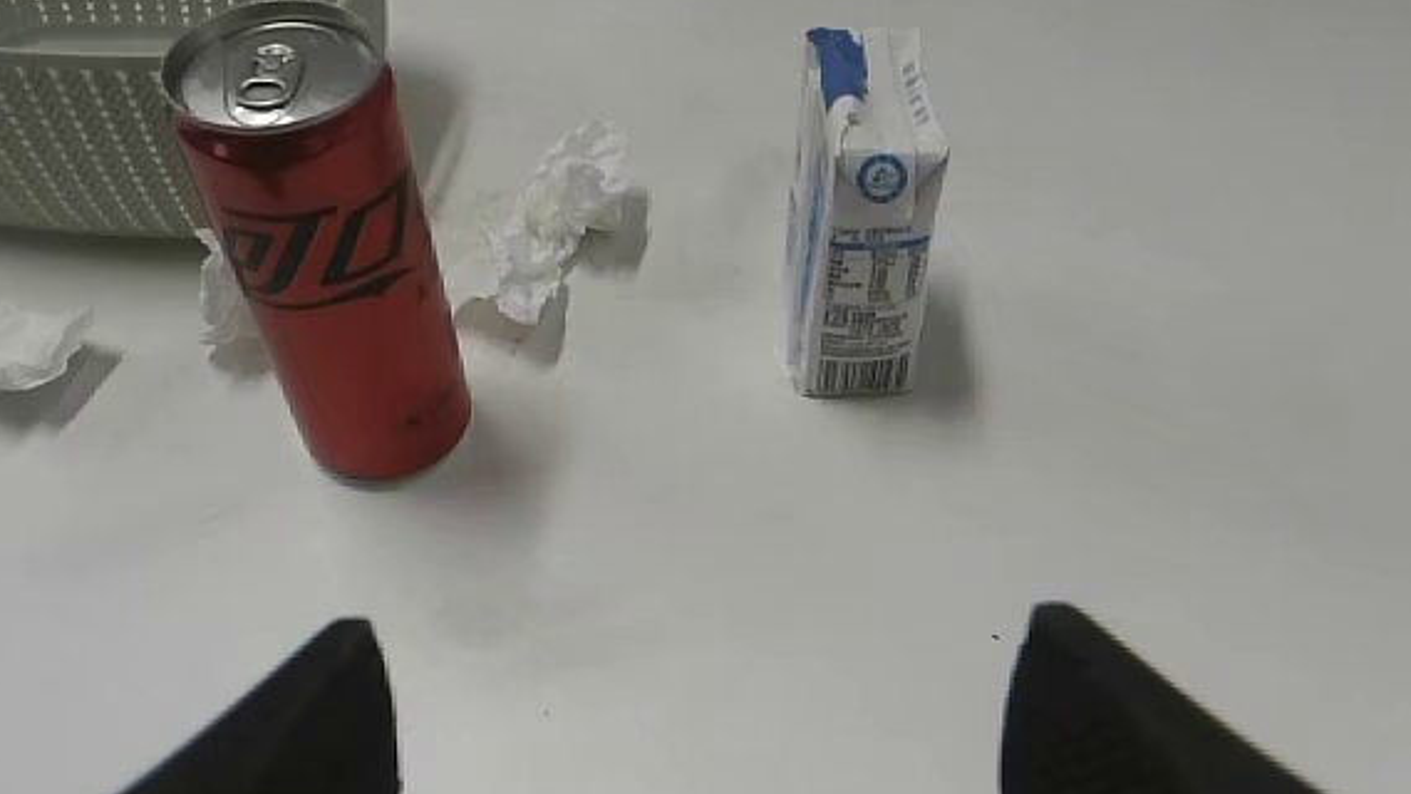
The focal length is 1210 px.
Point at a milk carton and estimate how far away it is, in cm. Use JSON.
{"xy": [871, 142], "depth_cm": 34.3}
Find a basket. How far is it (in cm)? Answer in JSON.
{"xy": [55, 8], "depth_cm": 54.4}
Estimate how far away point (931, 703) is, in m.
0.35
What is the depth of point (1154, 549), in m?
0.38
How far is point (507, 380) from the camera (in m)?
0.42
